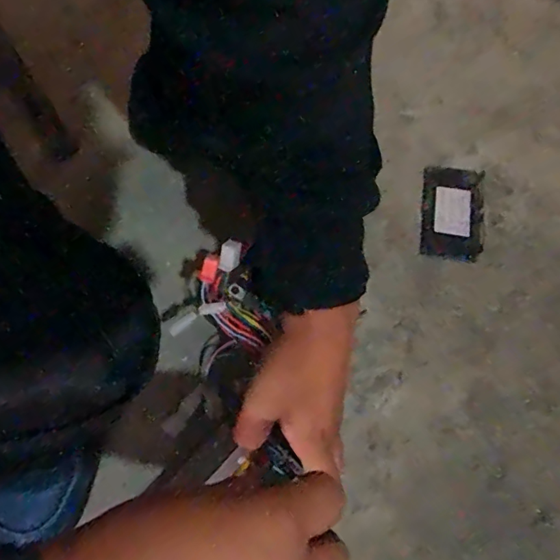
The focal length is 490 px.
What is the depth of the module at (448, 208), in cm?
56.6
